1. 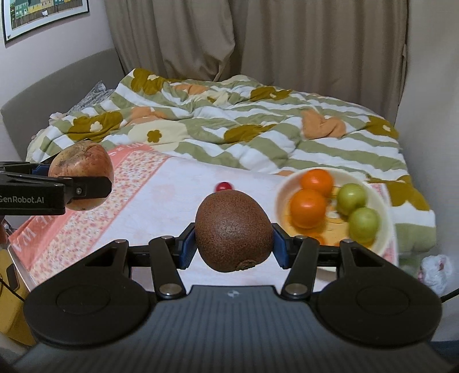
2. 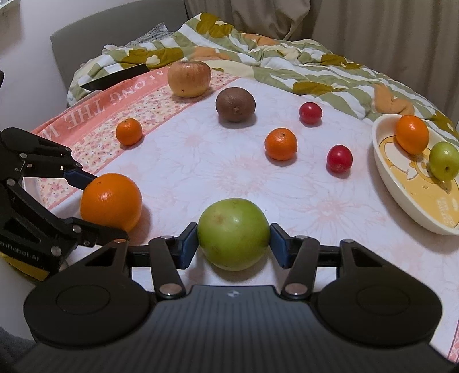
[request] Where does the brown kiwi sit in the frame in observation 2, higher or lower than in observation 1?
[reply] higher
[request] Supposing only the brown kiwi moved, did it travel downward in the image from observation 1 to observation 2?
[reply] no
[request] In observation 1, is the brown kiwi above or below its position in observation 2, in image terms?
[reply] below
